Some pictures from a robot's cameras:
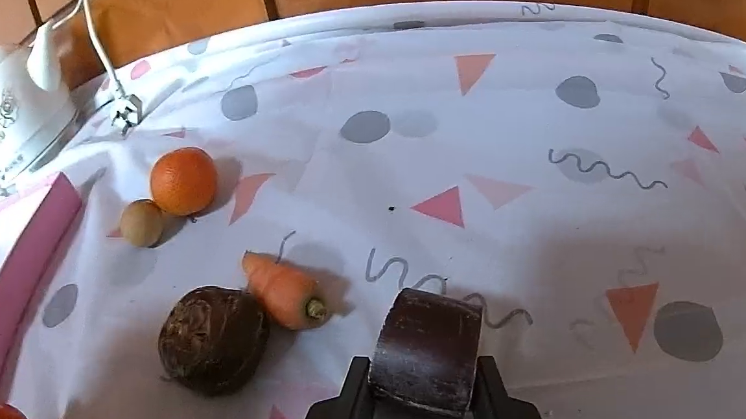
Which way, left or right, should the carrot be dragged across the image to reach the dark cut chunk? right
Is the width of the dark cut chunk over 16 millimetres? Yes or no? yes
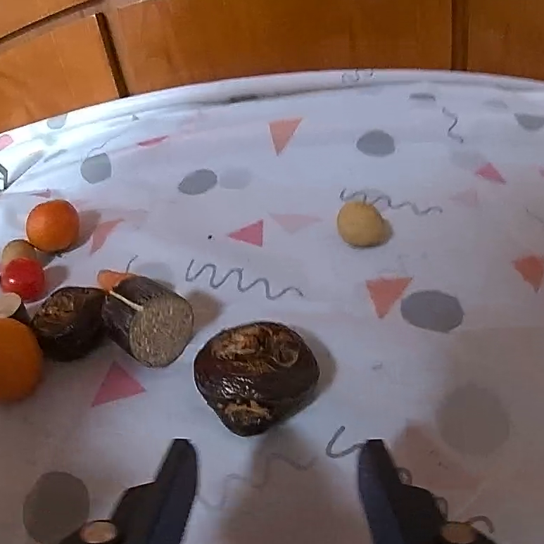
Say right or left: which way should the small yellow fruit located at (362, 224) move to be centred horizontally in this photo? left
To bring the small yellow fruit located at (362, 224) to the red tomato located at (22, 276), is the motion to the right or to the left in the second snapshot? left
